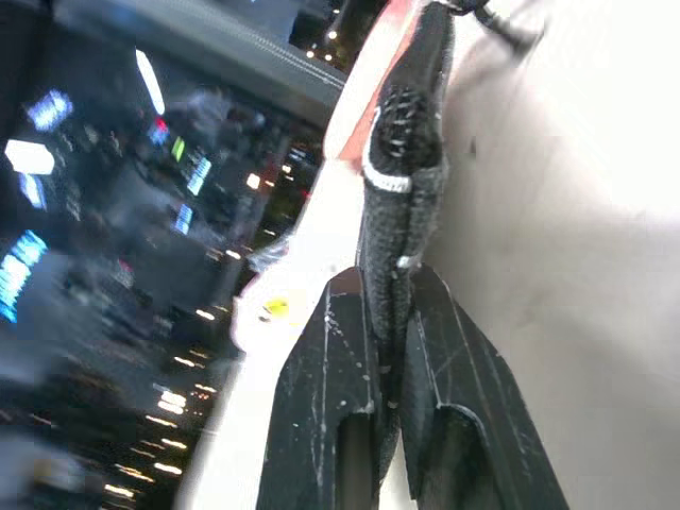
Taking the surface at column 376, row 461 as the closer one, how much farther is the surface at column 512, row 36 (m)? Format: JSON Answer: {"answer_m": 0.13}
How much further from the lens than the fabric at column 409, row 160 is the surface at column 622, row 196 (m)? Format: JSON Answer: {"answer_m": 0.05}
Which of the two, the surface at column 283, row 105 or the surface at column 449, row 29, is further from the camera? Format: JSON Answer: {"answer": "surface at column 283, row 105"}
